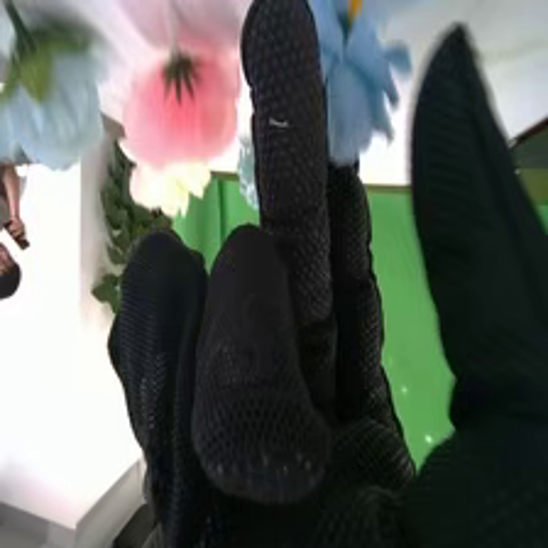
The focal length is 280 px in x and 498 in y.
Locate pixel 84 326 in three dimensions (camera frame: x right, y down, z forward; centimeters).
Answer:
(-176.3, 28.3, 251.3)

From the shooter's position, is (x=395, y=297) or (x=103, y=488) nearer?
(x=395, y=297)

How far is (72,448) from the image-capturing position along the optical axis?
8.154ft

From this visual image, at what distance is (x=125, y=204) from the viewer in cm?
262.7

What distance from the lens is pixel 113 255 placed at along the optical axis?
8.716 ft

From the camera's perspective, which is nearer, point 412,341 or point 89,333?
point 412,341

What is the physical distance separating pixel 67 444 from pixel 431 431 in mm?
2928

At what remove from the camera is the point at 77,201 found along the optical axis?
2.440 metres

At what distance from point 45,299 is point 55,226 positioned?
0.386m

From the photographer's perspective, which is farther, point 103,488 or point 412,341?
point 103,488

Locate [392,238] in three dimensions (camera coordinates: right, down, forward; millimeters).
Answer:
(472, -76, 1122)

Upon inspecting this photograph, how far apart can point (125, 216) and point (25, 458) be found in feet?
5.038

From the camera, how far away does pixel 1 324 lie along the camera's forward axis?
8.203 ft

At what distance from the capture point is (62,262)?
245.5 centimetres

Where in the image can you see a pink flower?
(189, 103)

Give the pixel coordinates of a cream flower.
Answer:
[170, 187]

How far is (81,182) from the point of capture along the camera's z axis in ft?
8.014

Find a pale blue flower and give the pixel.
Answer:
(55, 111)

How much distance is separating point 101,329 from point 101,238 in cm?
49.5

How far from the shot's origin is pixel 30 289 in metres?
2.476
